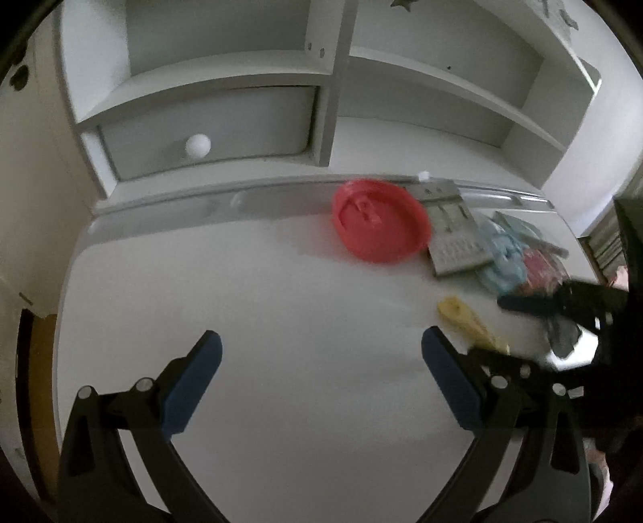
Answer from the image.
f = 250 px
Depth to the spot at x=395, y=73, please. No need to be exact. 182 mm
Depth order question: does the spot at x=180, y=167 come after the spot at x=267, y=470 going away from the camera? yes
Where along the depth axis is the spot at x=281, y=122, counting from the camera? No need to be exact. 221 mm
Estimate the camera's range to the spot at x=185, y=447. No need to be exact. 104 mm
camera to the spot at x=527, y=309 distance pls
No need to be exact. 141 mm
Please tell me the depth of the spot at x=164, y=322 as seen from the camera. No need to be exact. 147 mm
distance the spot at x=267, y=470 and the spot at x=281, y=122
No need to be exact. 291 mm
